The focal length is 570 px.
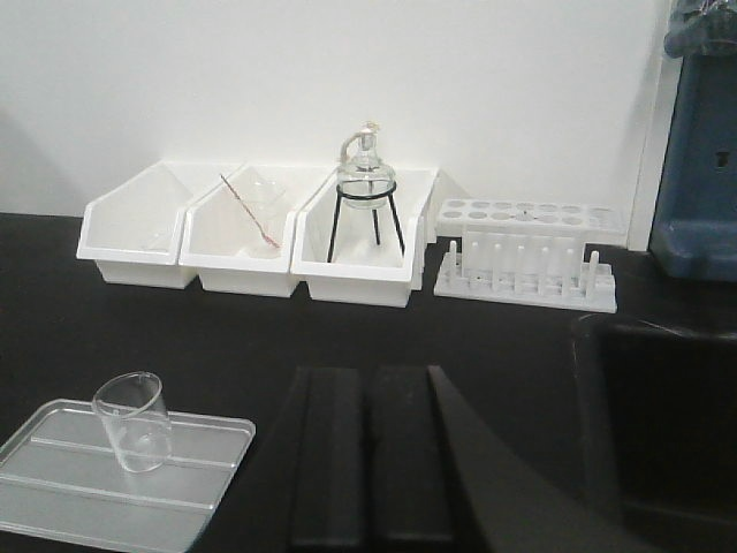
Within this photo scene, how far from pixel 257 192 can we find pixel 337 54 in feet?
0.792

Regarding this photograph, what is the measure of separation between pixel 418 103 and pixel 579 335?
384 mm

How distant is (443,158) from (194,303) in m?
0.410

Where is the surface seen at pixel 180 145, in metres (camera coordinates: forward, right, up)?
(0.932, -0.310, 0.186)

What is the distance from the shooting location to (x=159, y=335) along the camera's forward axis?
70.3cm

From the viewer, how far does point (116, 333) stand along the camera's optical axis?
0.713m

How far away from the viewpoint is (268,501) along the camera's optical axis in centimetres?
7.6

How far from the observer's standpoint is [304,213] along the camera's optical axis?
28.63 inches

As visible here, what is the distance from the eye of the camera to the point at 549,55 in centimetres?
73.2

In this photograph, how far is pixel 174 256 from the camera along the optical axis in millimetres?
752

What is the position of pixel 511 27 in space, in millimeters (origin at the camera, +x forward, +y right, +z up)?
(726, 181, 296)

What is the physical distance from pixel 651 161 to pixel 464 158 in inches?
9.68

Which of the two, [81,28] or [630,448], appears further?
[81,28]

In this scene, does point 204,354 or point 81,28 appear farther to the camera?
point 81,28

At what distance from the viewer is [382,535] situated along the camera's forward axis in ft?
0.240

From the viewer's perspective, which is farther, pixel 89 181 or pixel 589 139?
pixel 89 181

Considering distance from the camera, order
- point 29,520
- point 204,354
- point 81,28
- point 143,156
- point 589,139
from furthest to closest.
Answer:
1. point 143,156
2. point 81,28
3. point 589,139
4. point 204,354
5. point 29,520

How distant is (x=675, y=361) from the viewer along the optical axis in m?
0.609

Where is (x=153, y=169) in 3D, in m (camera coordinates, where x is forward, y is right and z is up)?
(0.922, -0.350, 0.145)

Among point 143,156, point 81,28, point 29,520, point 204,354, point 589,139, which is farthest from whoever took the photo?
point 143,156

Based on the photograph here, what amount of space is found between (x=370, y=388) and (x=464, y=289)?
0.649 metres

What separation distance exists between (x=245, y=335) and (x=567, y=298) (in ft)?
1.313

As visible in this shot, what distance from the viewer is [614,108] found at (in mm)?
744
